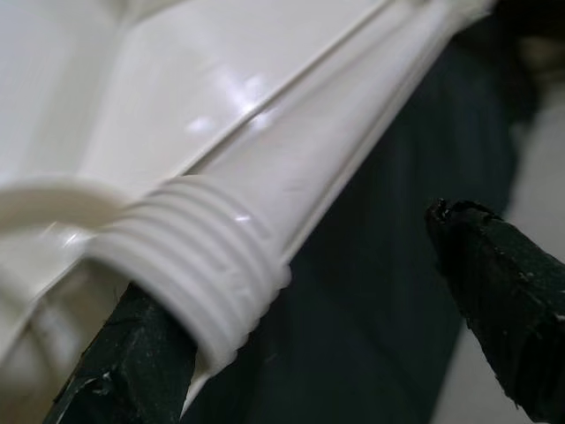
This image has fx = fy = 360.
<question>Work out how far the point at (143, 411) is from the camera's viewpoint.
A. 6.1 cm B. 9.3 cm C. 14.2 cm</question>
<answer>A</answer>
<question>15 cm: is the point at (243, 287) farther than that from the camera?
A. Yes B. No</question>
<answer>B</answer>
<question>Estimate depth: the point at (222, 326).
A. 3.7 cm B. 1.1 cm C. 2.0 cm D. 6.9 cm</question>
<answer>D</answer>
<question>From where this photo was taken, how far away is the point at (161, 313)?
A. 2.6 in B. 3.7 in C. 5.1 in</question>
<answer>A</answer>
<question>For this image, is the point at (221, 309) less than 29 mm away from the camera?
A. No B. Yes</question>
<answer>A</answer>
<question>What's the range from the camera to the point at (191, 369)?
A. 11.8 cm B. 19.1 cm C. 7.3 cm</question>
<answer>C</answer>
